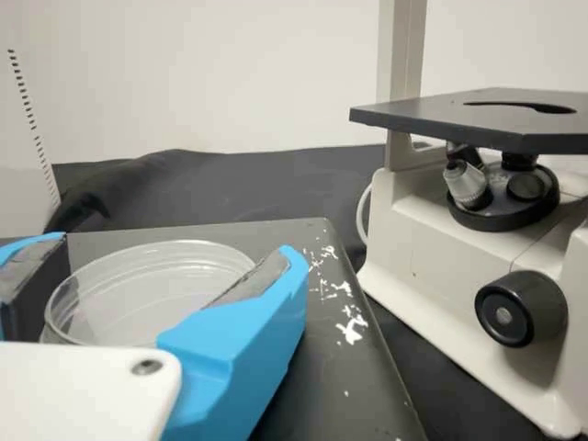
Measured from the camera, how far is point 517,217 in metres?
0.29

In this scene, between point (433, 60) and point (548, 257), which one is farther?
point (433, 60)

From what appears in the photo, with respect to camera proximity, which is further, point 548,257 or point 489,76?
point 489,76

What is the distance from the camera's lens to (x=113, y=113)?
41.86 inches

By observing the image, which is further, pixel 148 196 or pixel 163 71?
pixel 163 71

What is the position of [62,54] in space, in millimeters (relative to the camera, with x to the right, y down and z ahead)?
(-578, -412, 1010)

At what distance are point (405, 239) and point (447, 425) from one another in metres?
0.15

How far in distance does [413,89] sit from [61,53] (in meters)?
0.97

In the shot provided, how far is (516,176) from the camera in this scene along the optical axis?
294 millimetres

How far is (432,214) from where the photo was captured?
0.34 m

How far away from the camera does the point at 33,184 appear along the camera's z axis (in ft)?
1.84

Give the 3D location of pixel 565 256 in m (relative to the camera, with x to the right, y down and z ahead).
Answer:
(0.161, 0.022, 0.241)

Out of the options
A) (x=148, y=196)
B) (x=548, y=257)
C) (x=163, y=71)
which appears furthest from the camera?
(x=163, y=71)

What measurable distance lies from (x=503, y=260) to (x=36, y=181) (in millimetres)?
595

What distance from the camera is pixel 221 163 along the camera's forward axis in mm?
902

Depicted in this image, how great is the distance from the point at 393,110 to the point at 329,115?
0.72 metres

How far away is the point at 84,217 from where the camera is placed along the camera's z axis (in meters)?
0.62

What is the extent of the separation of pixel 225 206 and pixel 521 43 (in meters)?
0.71

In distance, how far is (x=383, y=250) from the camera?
400mm

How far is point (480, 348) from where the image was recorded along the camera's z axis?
0.31m

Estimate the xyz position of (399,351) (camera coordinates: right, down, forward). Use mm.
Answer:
(86, 109, 331)

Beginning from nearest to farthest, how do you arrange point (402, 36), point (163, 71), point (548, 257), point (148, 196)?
1. point (548, 257)
2. point (402, 36)
3. point (148, 196)
4. point (163, 71)

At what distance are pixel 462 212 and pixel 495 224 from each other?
0.03 m
